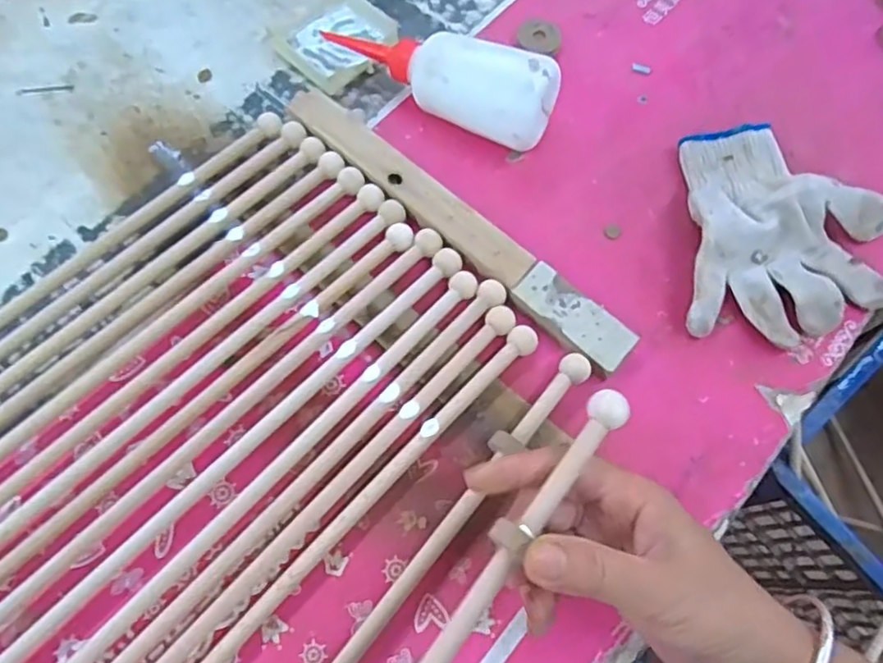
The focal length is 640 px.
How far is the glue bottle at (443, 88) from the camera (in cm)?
46.3
